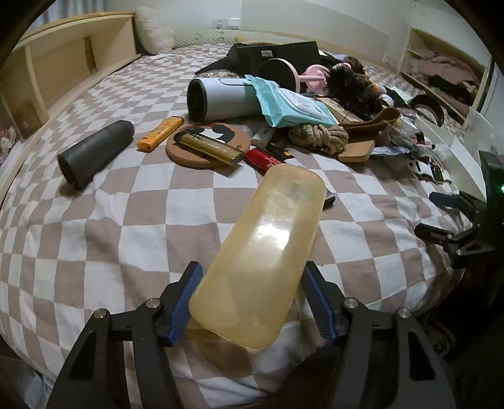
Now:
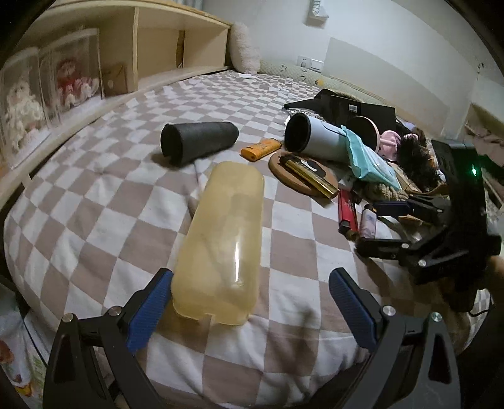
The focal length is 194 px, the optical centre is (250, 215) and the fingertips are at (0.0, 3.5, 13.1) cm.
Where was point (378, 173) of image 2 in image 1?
[299, 114]
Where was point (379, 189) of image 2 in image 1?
[304, 132]
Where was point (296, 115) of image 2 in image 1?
[192, 83]
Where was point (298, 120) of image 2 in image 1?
[193, 88]
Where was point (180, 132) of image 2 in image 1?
[67, 159]
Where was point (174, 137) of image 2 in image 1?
[65, 166]
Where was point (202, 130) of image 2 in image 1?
[89, 146]
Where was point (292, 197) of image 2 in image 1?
[188, 178]
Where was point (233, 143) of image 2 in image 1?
[131, 140]
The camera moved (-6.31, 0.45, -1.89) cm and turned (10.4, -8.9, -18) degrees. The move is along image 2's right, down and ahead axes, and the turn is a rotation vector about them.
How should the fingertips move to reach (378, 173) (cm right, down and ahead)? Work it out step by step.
Match in image 1: (299, 114)
Lens distortion: too large to triangulate
Depth: about 22.3 cm
Right of the camera: about 18.0 cm
Down from the camera: about -5.9 cm
Offset = (right, down, depth) - fingertips = (18.0, -5.9, 22.3) - (0.0, 3.5, 13.1) = (18.0, -9.4, 9.2) cm
Between the fingers? no
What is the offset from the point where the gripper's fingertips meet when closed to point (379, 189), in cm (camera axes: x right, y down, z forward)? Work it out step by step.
Match in image 1: (304, 132)
Lens distortion: too large to triangulate
Depth: about 22.5 cm
Right of the camera: about 18.1 cm
Down from the camera: about -3.6 cm
Offset = (right, down, depth) - fingertips = (18.1, -3.6, 22.5) - (0.0, 3.5, 13.1) = (18.1, -7.1, 9.4) cm
Between the fingers? no
